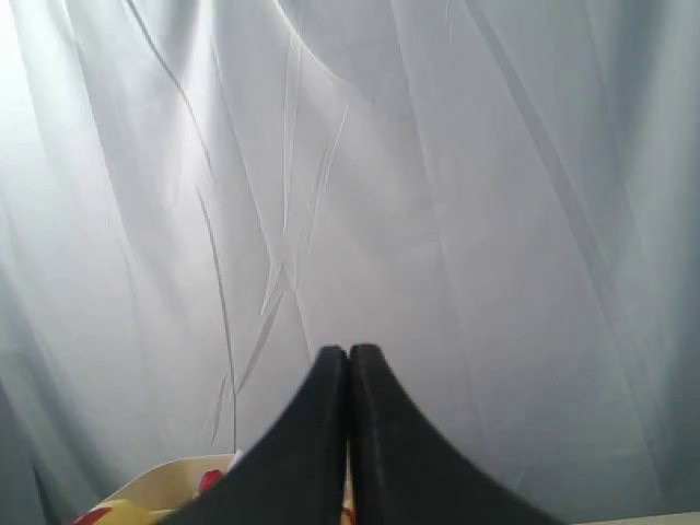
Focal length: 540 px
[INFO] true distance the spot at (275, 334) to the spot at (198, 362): 16.8 cm.
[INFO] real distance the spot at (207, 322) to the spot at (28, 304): 41.4 cm.
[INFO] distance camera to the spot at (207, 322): 98.4 cm.
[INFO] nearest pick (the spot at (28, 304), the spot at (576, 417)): The spot at (576, 417).
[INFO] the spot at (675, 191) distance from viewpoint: 73.8 cm.
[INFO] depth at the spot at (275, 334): 94.5 cm.
